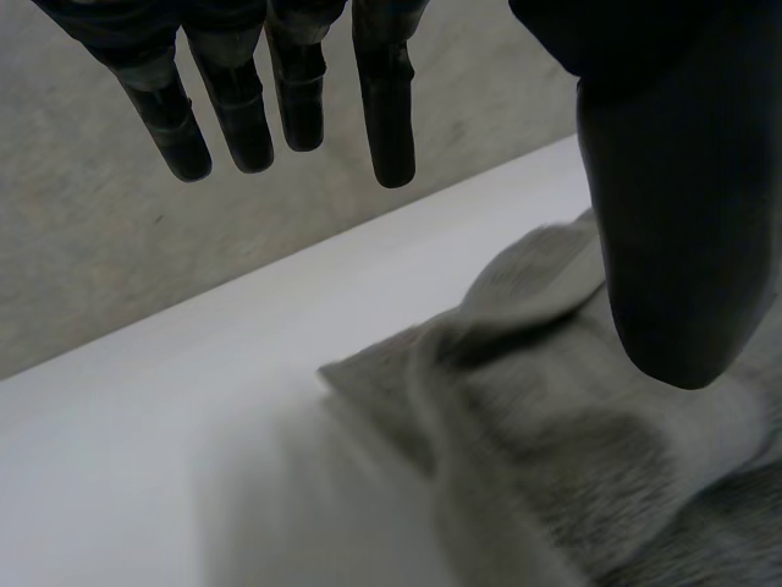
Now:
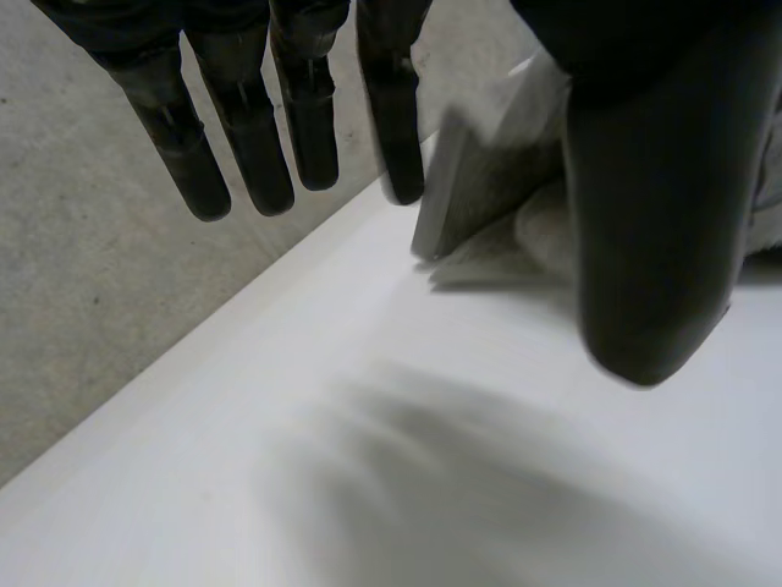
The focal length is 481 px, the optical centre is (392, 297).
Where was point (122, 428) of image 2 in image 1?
[147, 357]
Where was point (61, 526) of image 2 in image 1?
[64, 442]
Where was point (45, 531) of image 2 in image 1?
[48, 440]
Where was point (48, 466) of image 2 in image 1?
[67, 368]
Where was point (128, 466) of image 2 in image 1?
[144, 404]
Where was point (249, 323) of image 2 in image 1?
[301, 292]
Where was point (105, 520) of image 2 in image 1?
[107, 455]
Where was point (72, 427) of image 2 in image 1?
[100, 335]
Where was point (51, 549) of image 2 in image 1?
[48, 464]
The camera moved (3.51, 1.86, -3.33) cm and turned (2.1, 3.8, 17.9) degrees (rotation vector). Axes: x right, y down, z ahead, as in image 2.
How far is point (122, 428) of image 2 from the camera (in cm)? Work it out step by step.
In image 1: (147, 357)
Lens distortion: small
With the camera's turn undone = (147, 357) rotated by (-2.1, -3.8, -17.9) degrees = (139, 458)
Disparity in y = 458 - 428 = 30 px
Pixels from centre = 458 - 297 = 161 px
Depth = (focal length · move down - pixels from centre · move ahead) / disparity = (481 · 1.86 - 161 · (-3.33)) / 30 = (894.66 - (-536.13)) / 30 = 1430.79 / 30 = 47.7 cm
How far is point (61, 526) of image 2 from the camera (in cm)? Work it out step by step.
In image 1: (64, 442)
Lens distortion: small
With the camera's turn undone = (64, 442) rotated by (-2.1, -3.8, -17.9) degrees = (78, 574)
Disparity in y = 574 - 526 = 48 px
Pixels from centre = 574 - 297 = 277 px
Depth = (focal length · move down - pixels from centre · move ahead) / disparity = (481 · 1.86 - 277 · (-3.33)) / 48 = (894.66 - (-922.41)) / 48 = 1817.07 / 48 = 37.9 cm
